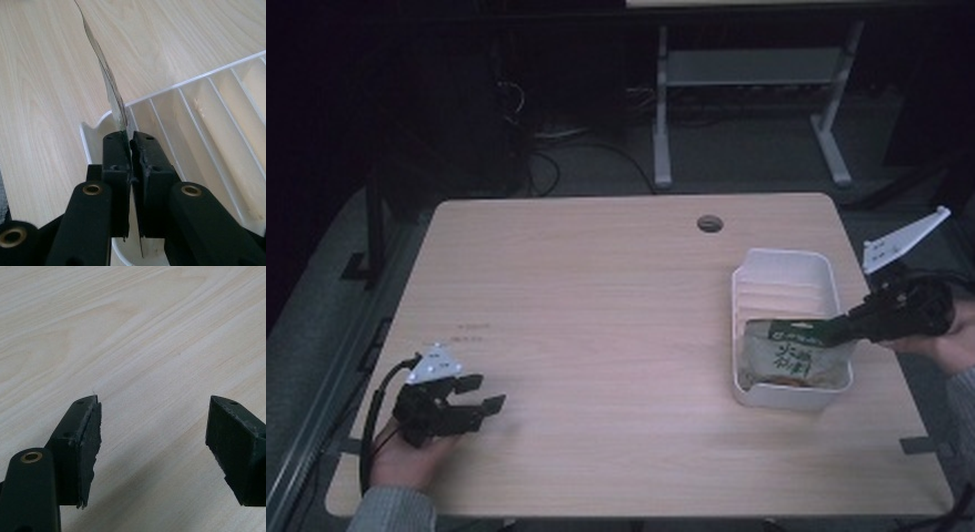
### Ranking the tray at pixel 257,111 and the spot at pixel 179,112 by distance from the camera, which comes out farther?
spot at pixel 179,112

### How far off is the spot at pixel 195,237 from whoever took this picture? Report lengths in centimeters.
5.5

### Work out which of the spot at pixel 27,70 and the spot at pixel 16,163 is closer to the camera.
spot at pixel 16,163

